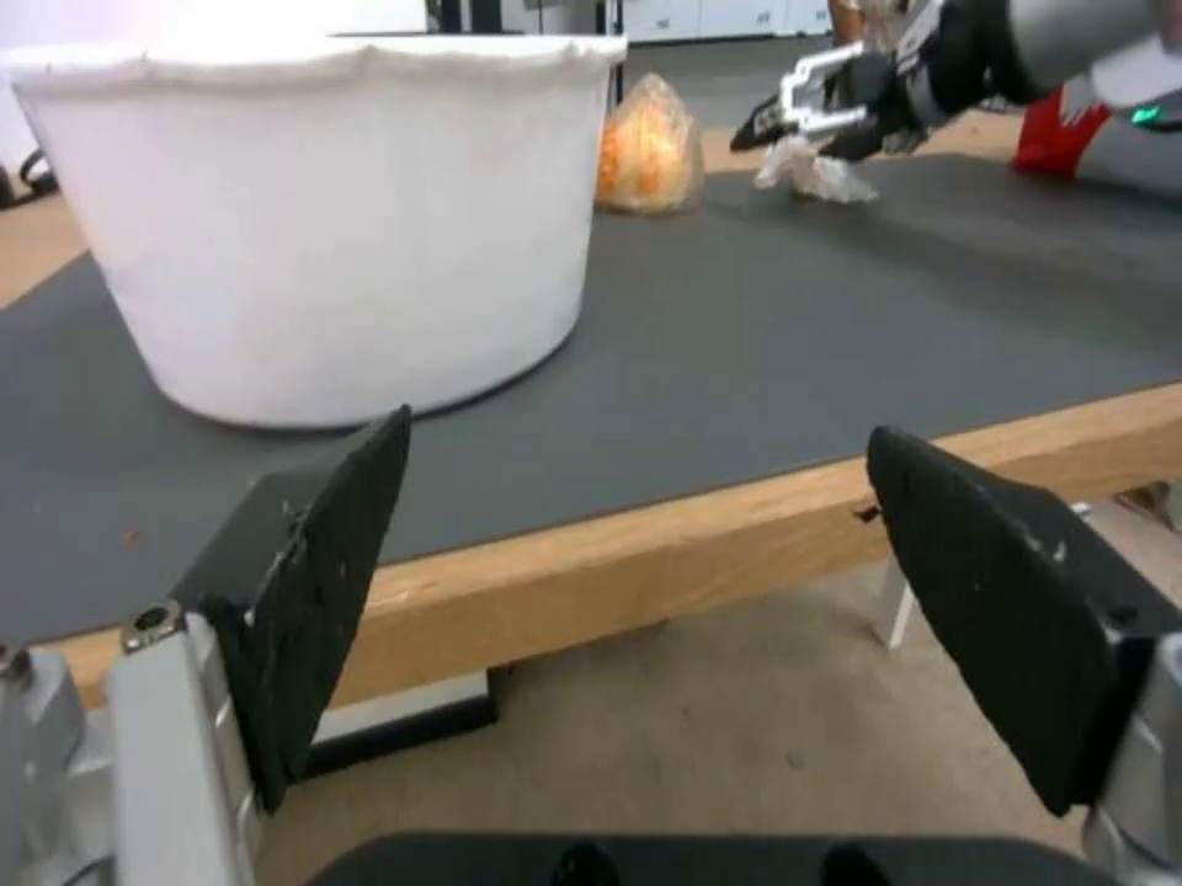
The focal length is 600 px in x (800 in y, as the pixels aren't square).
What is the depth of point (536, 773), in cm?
102.7
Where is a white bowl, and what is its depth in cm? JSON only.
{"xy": [339, 229], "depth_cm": 17.3}
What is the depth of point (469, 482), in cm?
18.9
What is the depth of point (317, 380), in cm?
19.4
